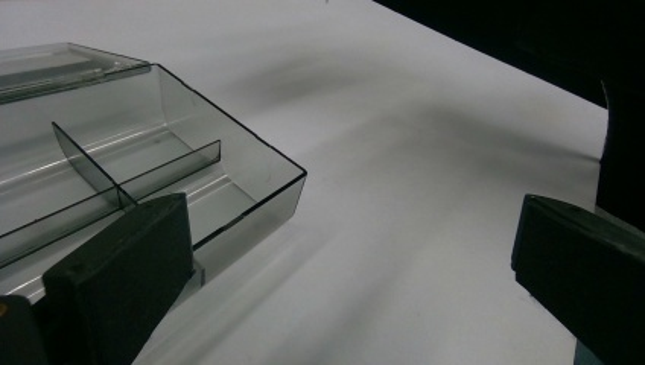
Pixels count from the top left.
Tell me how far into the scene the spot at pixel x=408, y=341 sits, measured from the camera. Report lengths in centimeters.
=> 16.2
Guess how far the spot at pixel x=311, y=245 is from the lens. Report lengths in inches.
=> 7.4
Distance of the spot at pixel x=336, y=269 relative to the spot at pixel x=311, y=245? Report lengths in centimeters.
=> 2.0
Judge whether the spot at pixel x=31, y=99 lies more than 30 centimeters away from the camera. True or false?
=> False
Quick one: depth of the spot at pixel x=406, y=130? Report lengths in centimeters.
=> 30.6
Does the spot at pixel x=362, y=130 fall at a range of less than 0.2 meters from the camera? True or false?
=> False
